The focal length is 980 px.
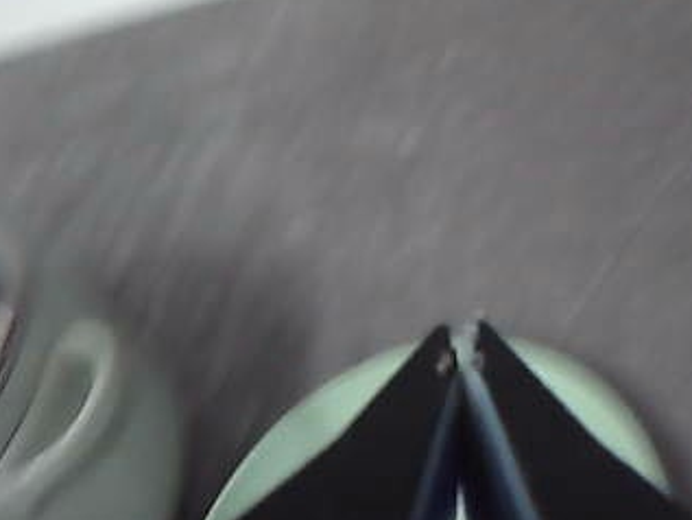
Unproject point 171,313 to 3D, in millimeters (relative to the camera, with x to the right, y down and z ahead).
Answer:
(-99, 30, 589)

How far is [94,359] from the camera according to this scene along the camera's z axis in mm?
405

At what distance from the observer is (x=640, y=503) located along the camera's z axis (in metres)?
0.085

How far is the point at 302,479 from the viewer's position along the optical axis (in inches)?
3.65

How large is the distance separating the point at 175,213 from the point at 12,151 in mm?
229

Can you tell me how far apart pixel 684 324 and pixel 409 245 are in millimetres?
165

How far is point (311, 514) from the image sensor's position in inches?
3.36

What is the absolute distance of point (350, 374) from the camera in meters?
0.456

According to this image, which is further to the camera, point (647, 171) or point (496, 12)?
point (496, 12)

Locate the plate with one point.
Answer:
(601, 420)

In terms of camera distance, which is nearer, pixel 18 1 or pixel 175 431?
pixel 175 431

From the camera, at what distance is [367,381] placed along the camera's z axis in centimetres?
45.3

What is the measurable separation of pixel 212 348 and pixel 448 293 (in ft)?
0.450

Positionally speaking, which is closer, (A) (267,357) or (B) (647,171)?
(B) (647,171)

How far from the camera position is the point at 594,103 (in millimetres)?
543

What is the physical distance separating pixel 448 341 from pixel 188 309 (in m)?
0.470

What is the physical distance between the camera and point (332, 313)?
0.528 m

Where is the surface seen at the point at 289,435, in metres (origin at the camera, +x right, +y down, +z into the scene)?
(-0.024, 0.078, 0.455)
